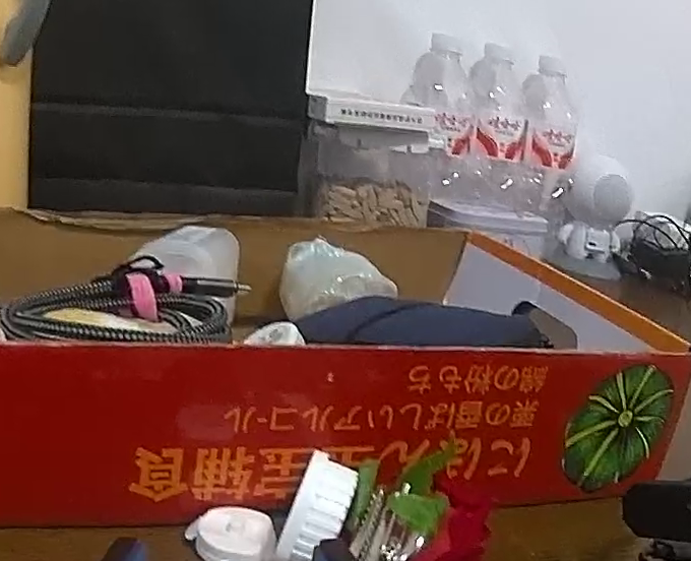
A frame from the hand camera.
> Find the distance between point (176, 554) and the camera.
23.7 centimetres
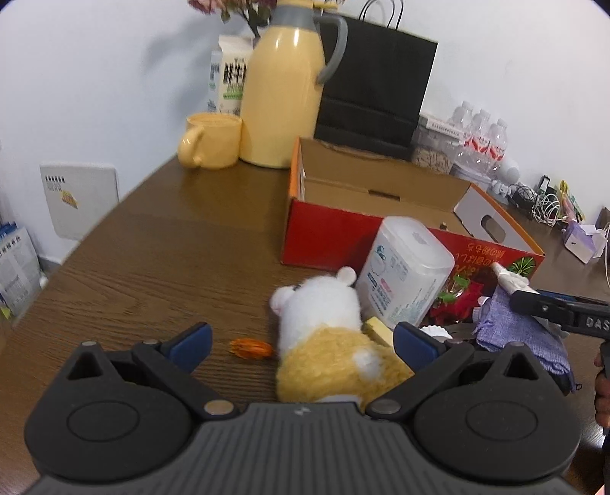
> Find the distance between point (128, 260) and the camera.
23.8 centimetres
